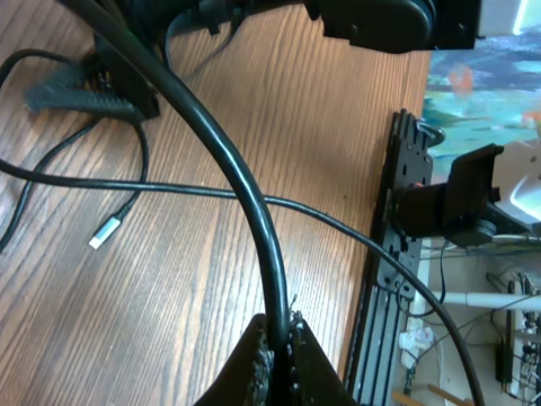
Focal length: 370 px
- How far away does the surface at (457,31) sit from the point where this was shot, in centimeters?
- Approximately 17.6cm.
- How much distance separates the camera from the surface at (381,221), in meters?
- The camera is 0.450m from the surface at (381,221).
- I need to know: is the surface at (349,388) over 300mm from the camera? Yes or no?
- yes
